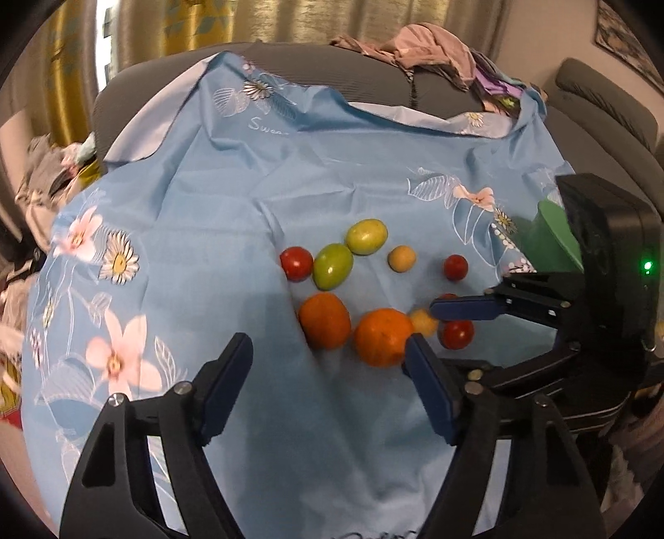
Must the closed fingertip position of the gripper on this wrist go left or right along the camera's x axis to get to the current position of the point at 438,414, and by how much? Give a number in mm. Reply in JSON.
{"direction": "right", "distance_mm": 37}

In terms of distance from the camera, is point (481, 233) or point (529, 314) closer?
point (529, 314)

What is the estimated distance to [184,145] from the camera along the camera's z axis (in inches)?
13.37

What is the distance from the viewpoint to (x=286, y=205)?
0.261 metres

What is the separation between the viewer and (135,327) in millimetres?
162

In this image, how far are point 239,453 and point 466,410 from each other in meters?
0.141

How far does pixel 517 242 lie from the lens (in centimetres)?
32.5

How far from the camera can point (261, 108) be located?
41.6 cm

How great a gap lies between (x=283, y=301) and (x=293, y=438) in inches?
3.80

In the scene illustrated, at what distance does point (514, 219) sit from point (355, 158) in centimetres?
30.9

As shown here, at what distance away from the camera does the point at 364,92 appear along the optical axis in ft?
1.557

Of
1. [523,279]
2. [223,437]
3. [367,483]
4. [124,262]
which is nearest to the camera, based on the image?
[367,483]

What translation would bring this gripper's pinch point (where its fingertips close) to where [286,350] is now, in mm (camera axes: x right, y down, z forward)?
(-30, 17, 30)

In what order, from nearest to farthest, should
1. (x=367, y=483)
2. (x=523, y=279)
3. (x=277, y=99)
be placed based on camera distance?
(x=367, y=483), (x=523, y=279), (x=277, y=99)

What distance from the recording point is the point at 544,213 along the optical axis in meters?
0.266

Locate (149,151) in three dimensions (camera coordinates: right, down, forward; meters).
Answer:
(-0.354, -0.232, 0.355)

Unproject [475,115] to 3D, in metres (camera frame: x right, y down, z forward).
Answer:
(0.392, -0.425, 0.517)

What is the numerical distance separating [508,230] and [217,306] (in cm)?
42.1

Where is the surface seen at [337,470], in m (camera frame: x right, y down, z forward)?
(0.003, 0.119, 0.118)

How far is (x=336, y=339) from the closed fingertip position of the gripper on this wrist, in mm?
42

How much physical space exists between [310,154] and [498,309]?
324 mm

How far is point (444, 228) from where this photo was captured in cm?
31.0

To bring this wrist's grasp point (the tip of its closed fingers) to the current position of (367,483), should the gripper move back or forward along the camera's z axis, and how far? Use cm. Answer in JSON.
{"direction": "back", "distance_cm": 2.5}

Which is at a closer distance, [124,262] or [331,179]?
[124,262]

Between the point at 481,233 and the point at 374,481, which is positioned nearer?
the point at 374,481

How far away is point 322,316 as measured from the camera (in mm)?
170

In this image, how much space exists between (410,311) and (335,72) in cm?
51.9
